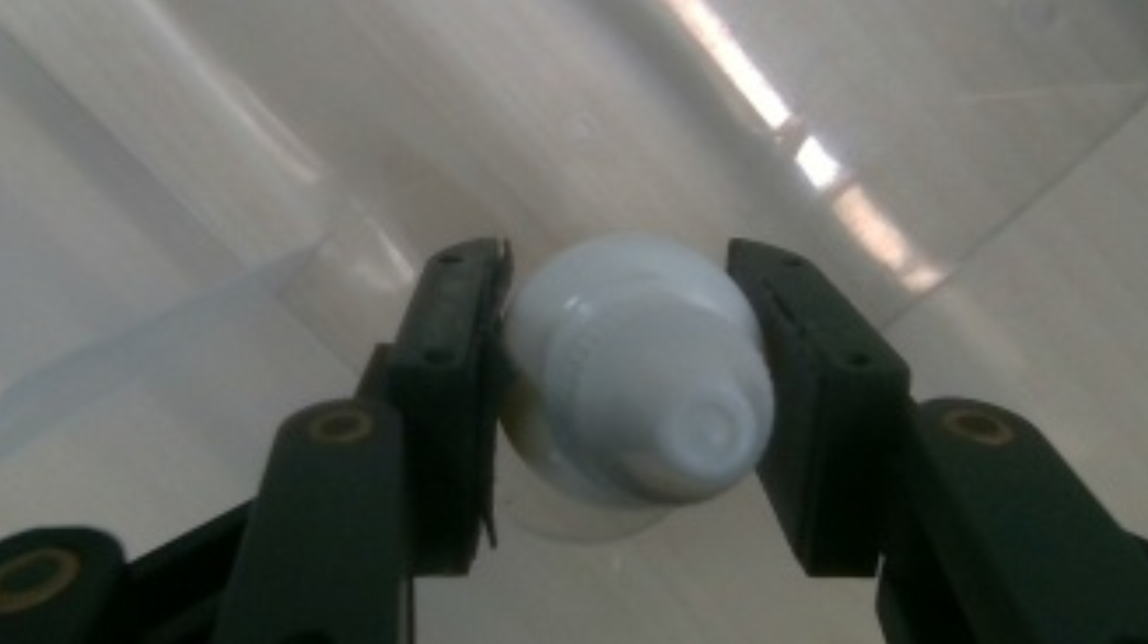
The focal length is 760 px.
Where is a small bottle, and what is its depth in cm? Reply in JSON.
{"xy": [638, 414], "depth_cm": 7.1}
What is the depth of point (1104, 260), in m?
0.156
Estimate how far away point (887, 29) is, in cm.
14.7
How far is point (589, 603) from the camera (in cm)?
17.0
